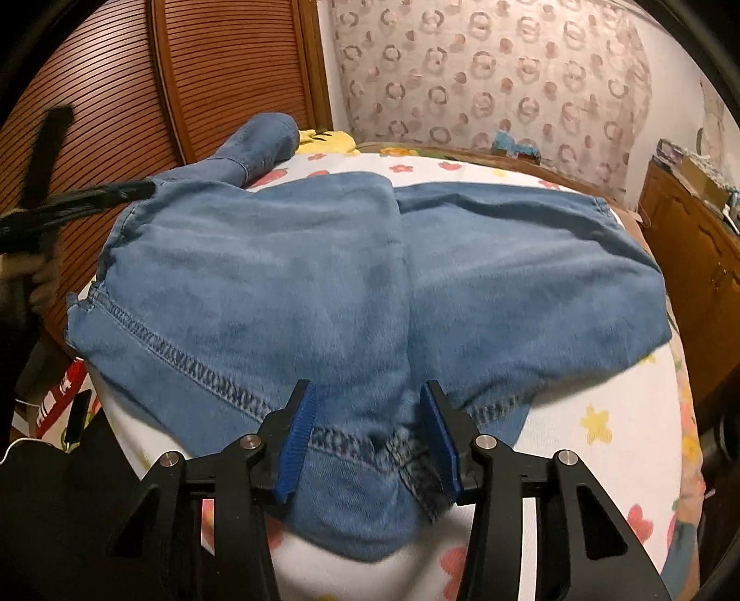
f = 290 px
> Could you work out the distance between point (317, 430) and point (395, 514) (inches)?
Approx. 1.9 in
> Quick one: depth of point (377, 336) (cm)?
Approx. 13.4 cm
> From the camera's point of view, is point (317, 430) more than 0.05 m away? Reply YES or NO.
YES
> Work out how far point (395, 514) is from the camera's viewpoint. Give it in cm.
Approx. 9.4 cm
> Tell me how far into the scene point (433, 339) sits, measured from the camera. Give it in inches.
Approx. 5.5 in
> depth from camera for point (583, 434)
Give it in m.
Approx. 0.112 m
